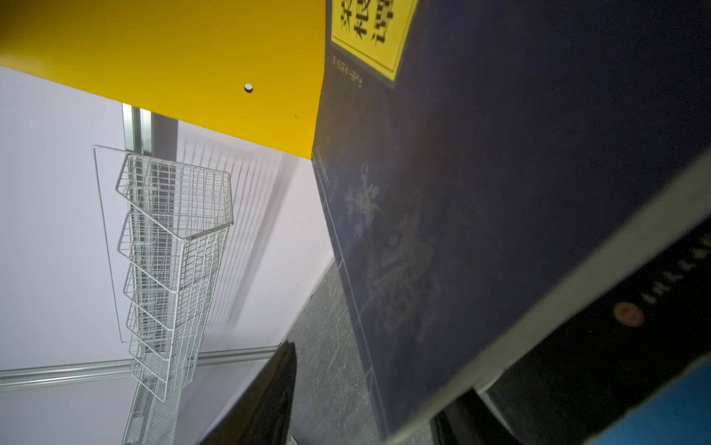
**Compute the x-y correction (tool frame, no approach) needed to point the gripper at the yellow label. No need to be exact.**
1 centimetre right, 11 centimetres up.

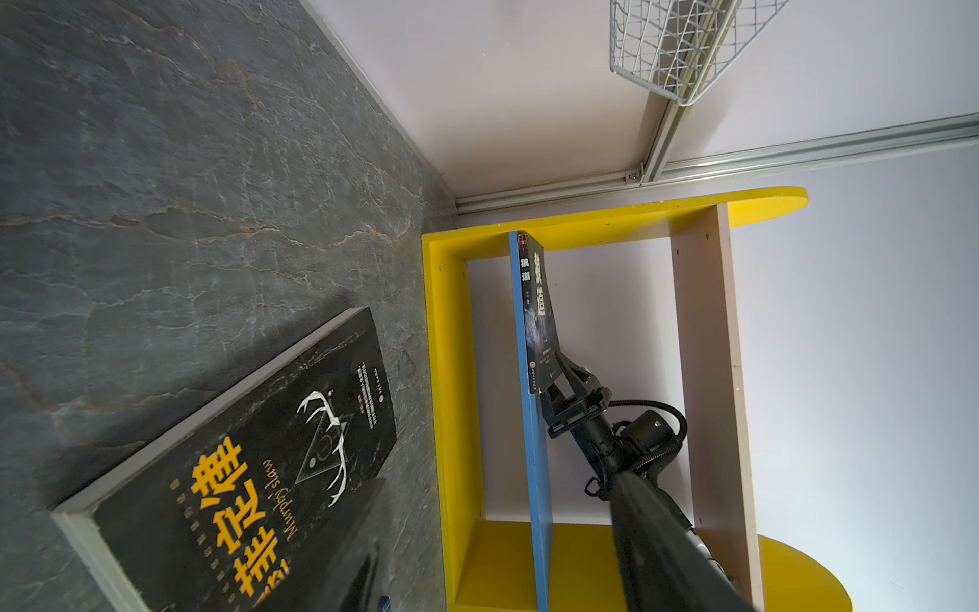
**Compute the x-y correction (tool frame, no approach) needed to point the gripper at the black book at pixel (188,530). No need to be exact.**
15 centimetres left, 8 centimetres down.

